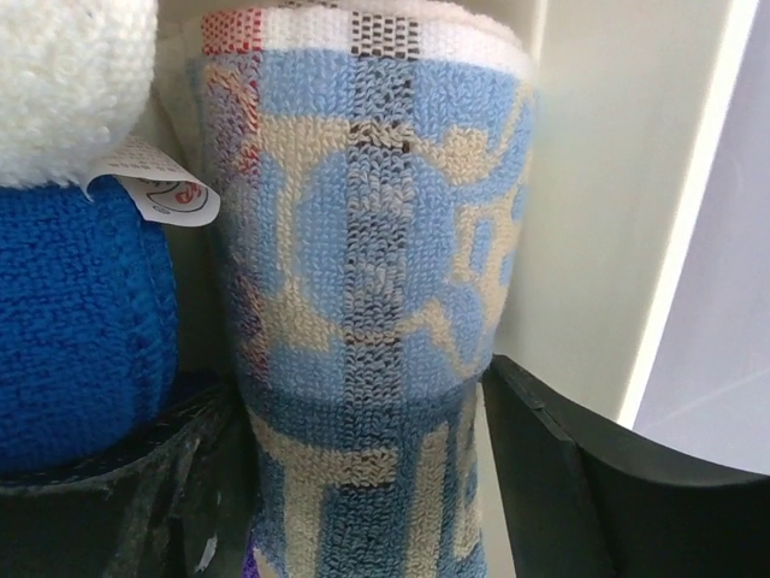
Q1. Find: distance between gripper tips and the blue printed towel at (351, 105).
A1. Measured at the fingertips, my distance to the blue printed towel at (351, 105) is 3.4 inches.

